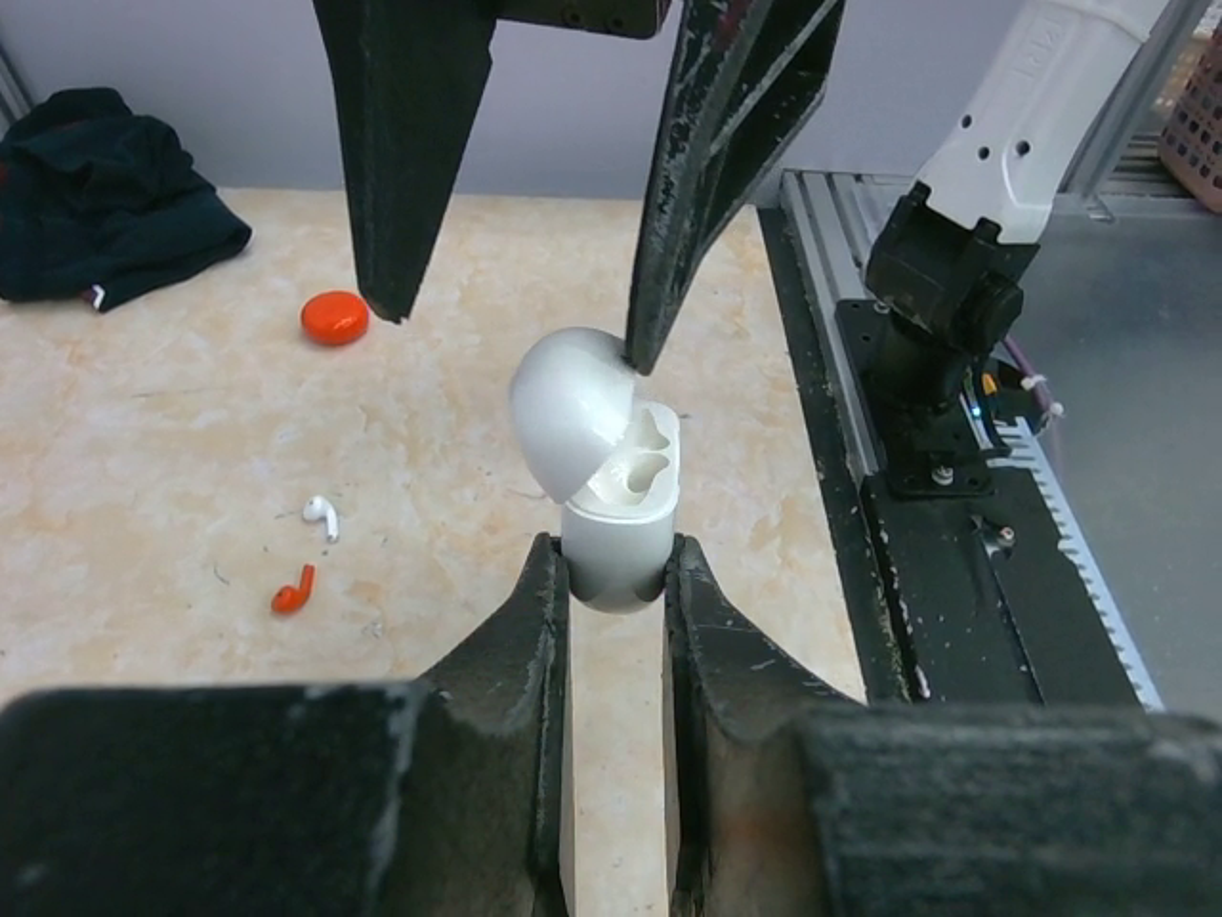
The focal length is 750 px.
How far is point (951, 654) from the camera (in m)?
0.41
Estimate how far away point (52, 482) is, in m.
0.46
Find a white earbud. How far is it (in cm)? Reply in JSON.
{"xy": [319, 507], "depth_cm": 44.7}
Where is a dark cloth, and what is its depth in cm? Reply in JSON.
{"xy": [107, 211], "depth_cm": 59.0}
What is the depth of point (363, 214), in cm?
13.4
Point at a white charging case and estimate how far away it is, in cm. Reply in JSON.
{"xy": [600, 447], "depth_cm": 12.2}
